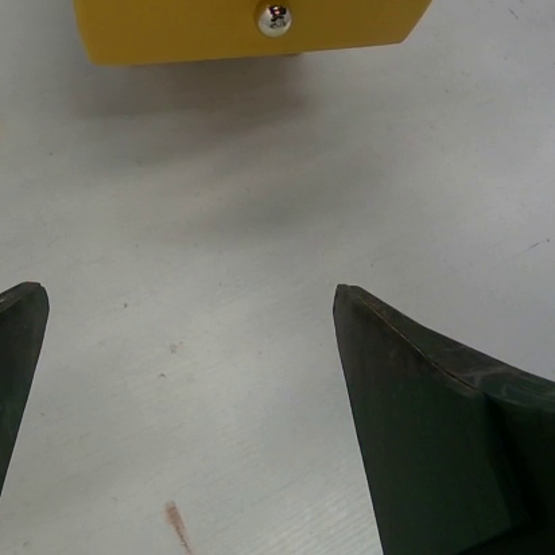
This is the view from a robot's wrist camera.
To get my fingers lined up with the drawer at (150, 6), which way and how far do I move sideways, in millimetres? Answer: 28 mm to the left or so.
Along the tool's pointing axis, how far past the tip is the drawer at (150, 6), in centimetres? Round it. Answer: Approx. 21 cm.
